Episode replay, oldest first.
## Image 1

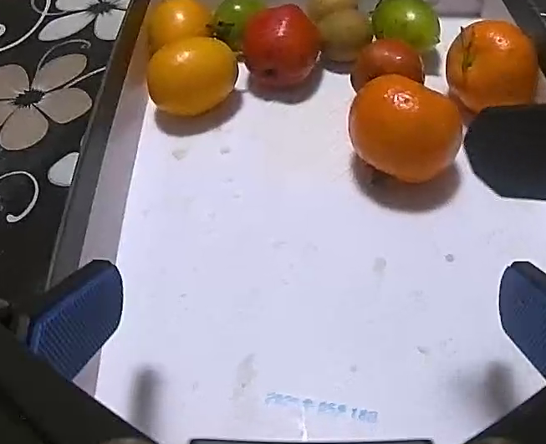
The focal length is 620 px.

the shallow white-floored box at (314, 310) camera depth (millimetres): 203
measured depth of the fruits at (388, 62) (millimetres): 239
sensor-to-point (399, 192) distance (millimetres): 233
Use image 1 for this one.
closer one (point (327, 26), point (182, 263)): point (182, 263)
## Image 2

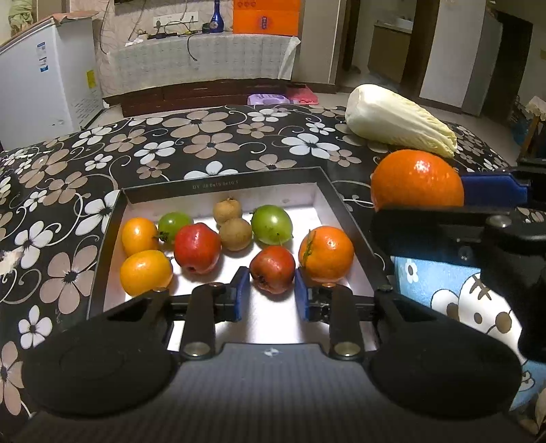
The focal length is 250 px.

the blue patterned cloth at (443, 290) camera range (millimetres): 174
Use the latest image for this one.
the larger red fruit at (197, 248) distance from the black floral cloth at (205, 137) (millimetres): 226
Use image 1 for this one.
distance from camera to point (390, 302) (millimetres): 202
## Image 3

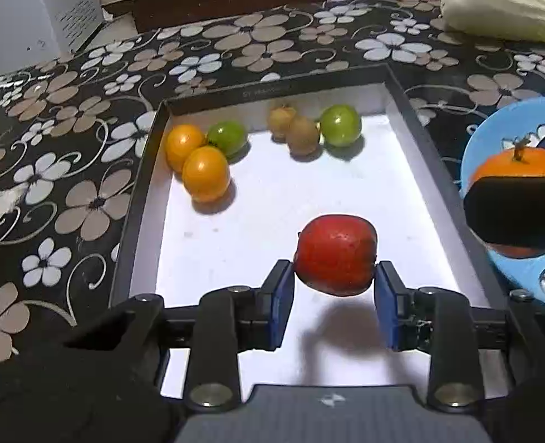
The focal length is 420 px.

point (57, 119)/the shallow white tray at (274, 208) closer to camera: shallow white tray at (274, 208)
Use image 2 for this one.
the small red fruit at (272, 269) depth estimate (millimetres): 151
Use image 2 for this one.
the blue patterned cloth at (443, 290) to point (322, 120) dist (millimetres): 330
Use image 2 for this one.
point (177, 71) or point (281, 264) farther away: point (177, 71)
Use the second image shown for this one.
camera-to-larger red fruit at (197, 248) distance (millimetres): 165
